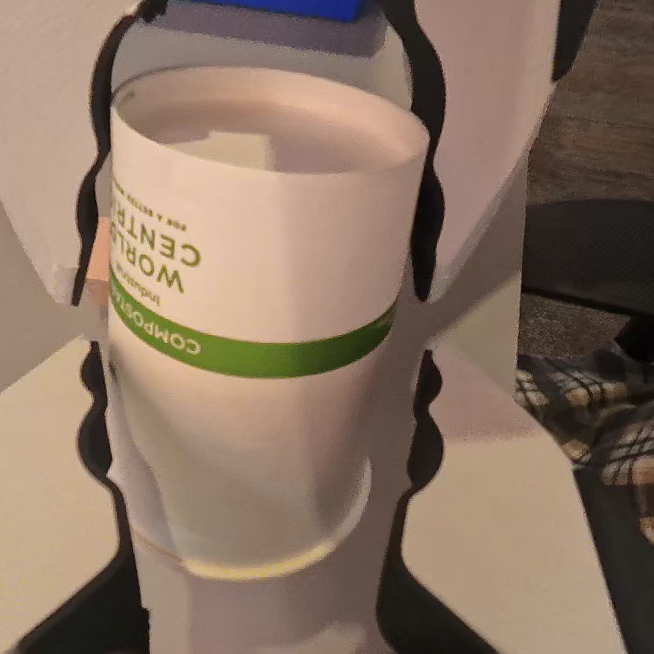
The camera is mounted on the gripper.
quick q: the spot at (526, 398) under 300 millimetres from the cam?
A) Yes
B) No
B) No
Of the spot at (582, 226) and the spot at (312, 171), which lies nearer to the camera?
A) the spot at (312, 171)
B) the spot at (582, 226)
A) the spot at (312, 171)
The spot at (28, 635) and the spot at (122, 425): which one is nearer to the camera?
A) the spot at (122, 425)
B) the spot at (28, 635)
B) the spot at (28, 635)
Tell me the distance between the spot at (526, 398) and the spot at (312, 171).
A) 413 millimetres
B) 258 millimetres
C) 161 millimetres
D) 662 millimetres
A) 413 millimetres
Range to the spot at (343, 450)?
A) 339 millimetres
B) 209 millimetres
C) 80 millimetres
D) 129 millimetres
D) 129 millimetres
